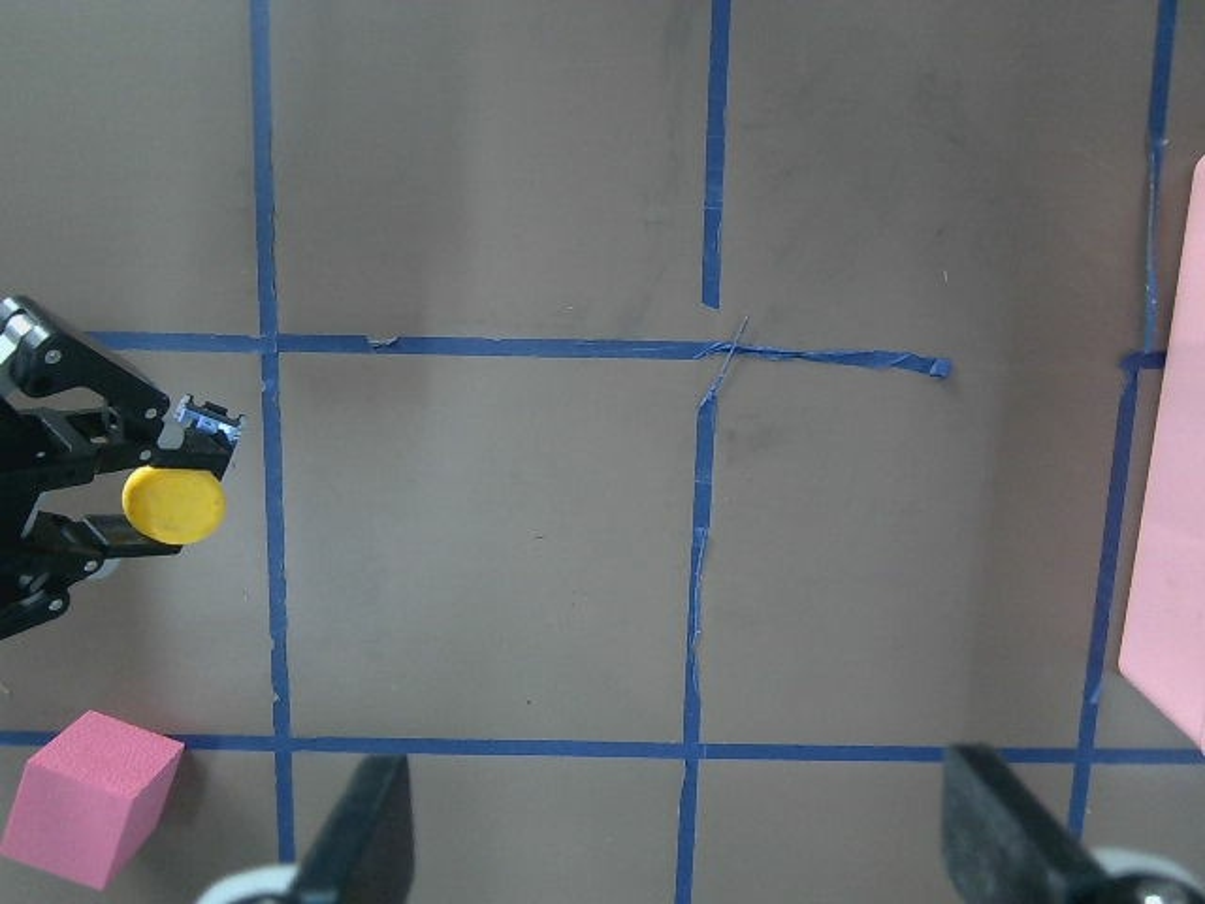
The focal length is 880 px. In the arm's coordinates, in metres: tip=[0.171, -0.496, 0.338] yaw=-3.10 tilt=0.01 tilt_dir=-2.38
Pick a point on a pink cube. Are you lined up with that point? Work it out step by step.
Pink cube: at (95, 786)
Where the gripper would land: (626, 500)
Gap right in the picture: about -0.284 m
Gap up in the picture: about -0.139 m
Picture right, in the arm's axes = (cos(yaw), sin(yaw)) = (cos(-3.10), sin(-3.10)) = (-0.999, -0.042)
Picture up, in the arm's axes = (-sin(yaw), cos(yaw)) = (0.042, -0.999)
Move = gap right * picture right + gap up * picture up = -0.284 * (-0.999, -0.042) + (-0.139) * (0.042, -0.999) = (0.278, 0.151) m
Target = tip + move = (0.171, -0.496) + (0.278, 0.151) = (0.449, -0.345) m
Distance to move = sqrt(0.278^2 + 0.151^2) = 0.316 m
Lined up (within 0.02 m)? 0.316 >= 0.02, so no
